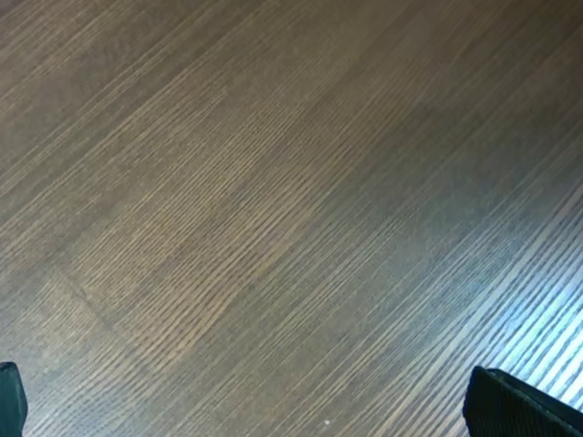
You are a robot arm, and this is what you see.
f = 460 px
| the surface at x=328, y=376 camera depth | 293 mm |
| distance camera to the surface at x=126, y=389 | 278 mm |
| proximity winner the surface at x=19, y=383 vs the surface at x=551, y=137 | the surface at x=19, y=383 |
